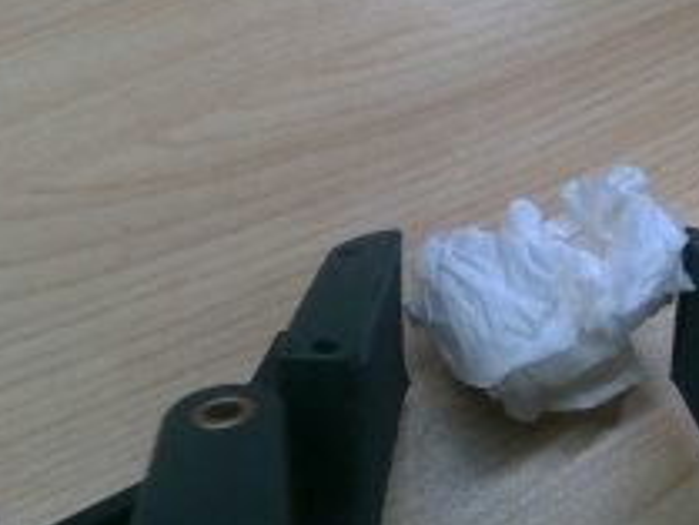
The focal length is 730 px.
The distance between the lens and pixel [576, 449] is 10.6cm.
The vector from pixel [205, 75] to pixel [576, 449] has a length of 10.2cm.
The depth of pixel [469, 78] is 14.5cm.
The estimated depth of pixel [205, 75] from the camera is 15.2cm.
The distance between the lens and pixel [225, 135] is 14.3cm.
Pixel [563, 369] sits 8.3cm from the camera.
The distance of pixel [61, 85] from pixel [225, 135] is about 3.6cm.
